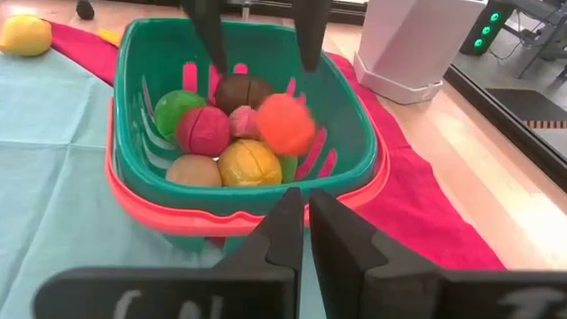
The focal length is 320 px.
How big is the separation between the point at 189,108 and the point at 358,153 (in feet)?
0.49

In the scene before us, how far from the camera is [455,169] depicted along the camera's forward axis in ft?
1.19

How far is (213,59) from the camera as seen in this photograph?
0.20 metres

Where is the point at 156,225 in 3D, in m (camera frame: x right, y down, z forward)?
(-0.062, 0.032, 0.154)

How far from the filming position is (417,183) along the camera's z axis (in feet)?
1.07

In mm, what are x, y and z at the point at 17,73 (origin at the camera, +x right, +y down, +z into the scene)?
(-287, -92, 334)

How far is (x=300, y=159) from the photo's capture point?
294mm

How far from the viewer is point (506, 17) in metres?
3.17

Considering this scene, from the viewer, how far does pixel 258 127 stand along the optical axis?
270 millimetres

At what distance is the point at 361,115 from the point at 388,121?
0.19 metres

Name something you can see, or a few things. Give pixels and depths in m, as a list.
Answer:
- small rectangular teal plastic basket (348, 117): 0.236 m
- orange round toy fruit (286, 124): 0.253 m

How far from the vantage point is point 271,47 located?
0.33 m

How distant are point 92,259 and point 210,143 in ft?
0.37

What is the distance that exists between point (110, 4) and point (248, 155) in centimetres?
44.0

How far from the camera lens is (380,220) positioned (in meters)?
0.29

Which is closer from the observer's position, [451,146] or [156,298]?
[156,298]

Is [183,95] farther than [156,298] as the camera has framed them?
Yes

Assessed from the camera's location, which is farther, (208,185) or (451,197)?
(451,197)
